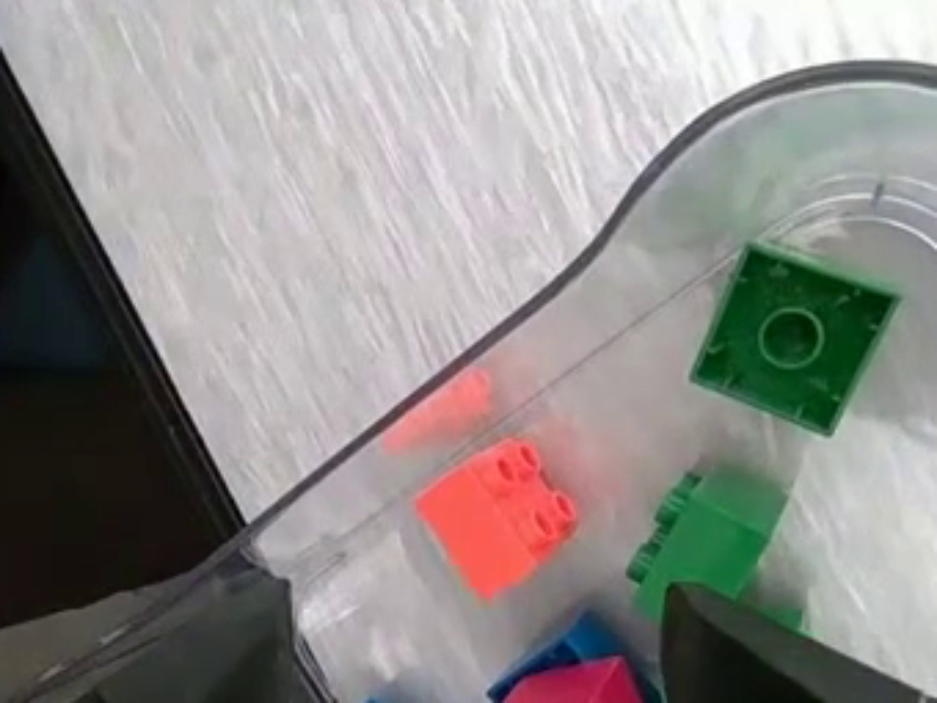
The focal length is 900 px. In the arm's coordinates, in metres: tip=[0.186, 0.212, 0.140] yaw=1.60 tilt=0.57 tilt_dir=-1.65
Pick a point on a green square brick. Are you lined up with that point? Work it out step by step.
Green square brick: pixel (792, 329)
Where the gripper would land: (749, 402)
Offset right in the picture ≈ 0.012 m
Offset up in the picture ≈ 0.022 m
Picture right, in the arm's axes = (cos(yaw), sin(yaw)) = (cos(1.60), sin(1.60)) = (-0.029, 1.000)
Picture up, in the arm's axes = (-sin(yaw), cos(yaw)) = (-1.000, -0.029)
Move = offset right × picture right + offset up × picture up = 0.012 × (-0.029, 1.000) + 0.022 × (-1.000, -0.029) = (-0.022, 0.011) m
Target = tip + move = (0.186, 0.212) + (-0.022, 0.011) = (0.164, 0.223) m
Length of the move = √((-0.022)² + 0.011²) = 0.025 m
Lined up (within 0.02 m)? 0.025 ≥ 0.02, so no
